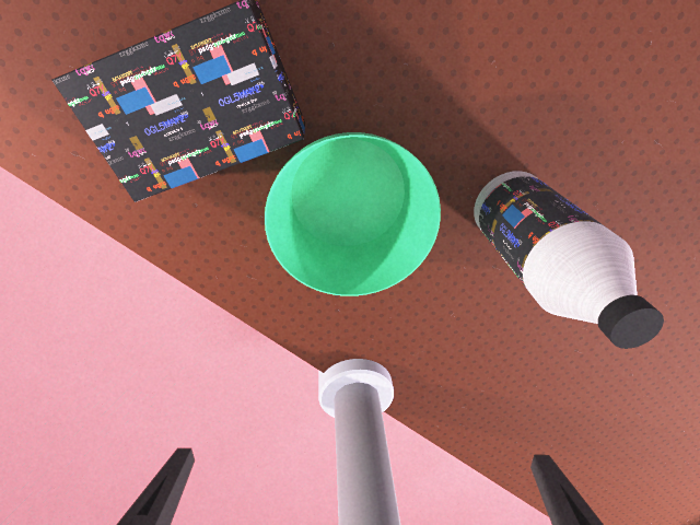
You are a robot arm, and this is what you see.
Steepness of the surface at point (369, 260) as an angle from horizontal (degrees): 71 deg
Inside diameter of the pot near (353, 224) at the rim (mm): 135 millimetres
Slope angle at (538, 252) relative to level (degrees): 90 deg
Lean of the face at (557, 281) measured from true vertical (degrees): 31 deg
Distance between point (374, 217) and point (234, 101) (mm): 162 millimetres
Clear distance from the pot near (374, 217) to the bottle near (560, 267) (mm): 52 millimetres
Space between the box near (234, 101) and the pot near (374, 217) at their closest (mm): 6 millimetres
